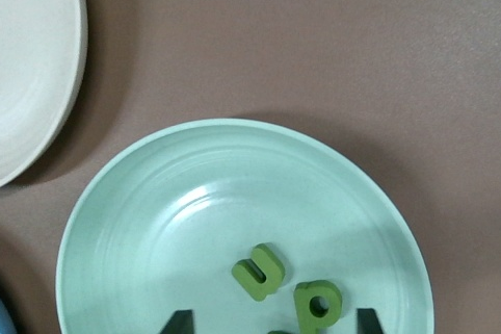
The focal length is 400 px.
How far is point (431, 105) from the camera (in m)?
0.20
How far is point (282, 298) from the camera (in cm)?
22.2
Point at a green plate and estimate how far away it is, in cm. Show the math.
Pixel: (182, 204)
Edges: (57, 272), (425, 272)
Span in pixels = 425 − 57 = 368 px
Actual span ≈ 19.2 cm
Depth = focal length × actual span ÷ span in pixels = 400 × 19.2 ÷ 368 = 20.9 cm
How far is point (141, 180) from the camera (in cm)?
21.3
